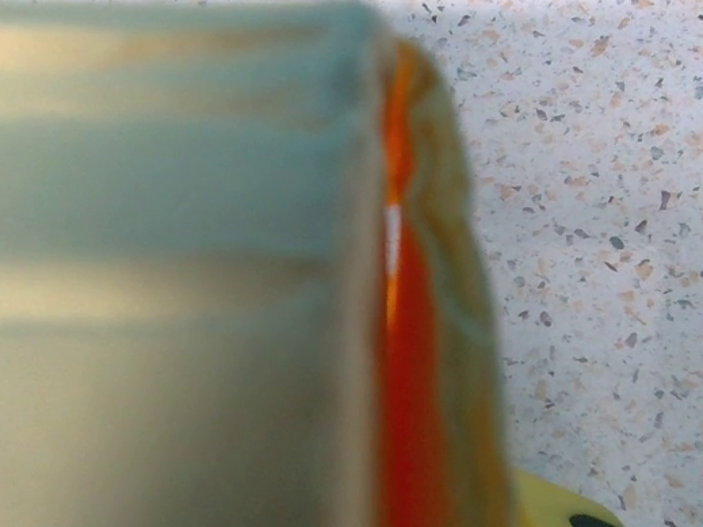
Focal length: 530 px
Could you estimate how far the point at [369, 201] is from the camera?
Depth: 12.2 cm.
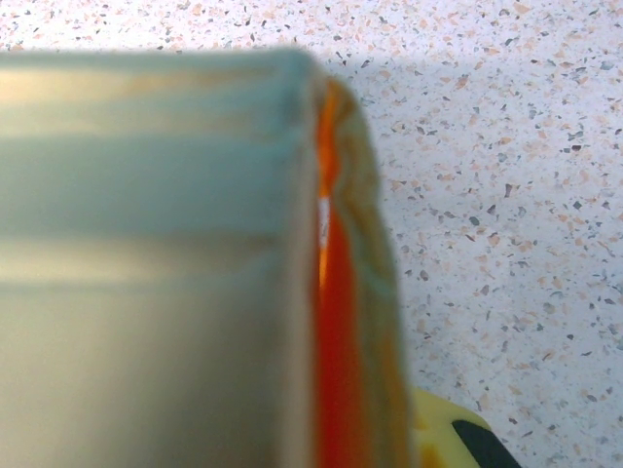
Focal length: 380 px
Could you estimate how far the point at [258, 329] is from the camera?
Depth: 10.6 cm.
